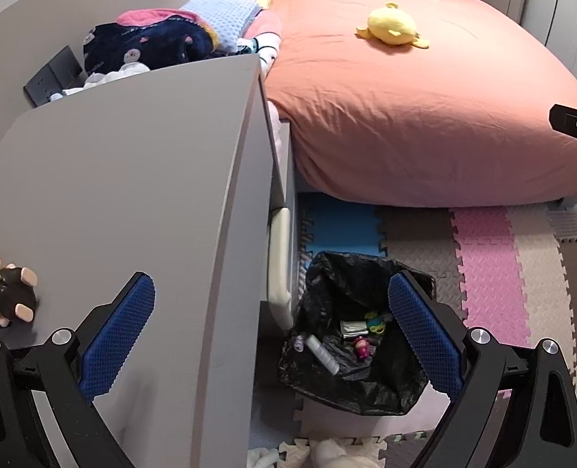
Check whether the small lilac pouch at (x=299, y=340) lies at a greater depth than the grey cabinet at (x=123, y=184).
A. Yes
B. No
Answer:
A
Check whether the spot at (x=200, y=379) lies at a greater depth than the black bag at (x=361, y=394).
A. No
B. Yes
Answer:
A
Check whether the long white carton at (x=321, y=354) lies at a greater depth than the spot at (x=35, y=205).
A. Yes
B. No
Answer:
A
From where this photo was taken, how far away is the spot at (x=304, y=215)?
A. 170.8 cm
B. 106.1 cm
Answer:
B
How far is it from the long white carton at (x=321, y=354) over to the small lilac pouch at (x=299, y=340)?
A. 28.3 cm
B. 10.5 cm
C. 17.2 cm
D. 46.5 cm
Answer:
B
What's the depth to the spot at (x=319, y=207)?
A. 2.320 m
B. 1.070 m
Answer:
B
